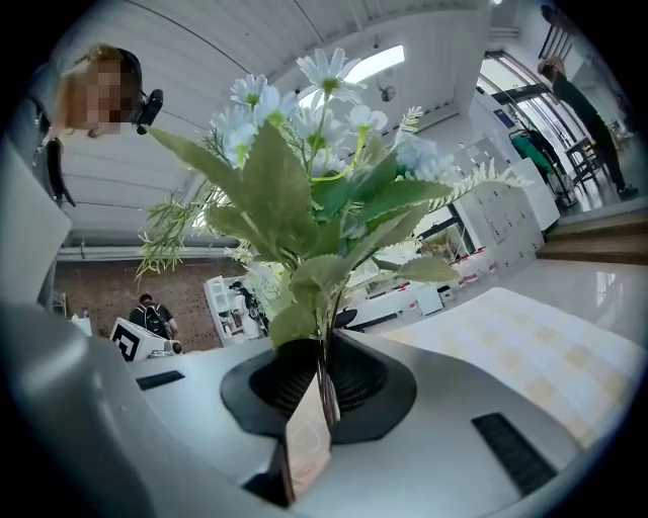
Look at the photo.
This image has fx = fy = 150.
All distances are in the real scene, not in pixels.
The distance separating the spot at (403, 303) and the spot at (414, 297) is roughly 0.19 m.
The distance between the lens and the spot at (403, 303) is 2.04 m.
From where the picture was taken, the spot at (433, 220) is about 2.33 m away.
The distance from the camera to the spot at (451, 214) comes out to 2.18 m.
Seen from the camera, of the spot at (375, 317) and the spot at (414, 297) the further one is the spot at (375, 317).
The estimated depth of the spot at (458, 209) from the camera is 2.09 m.
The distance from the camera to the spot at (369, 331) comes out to 2.27 m.
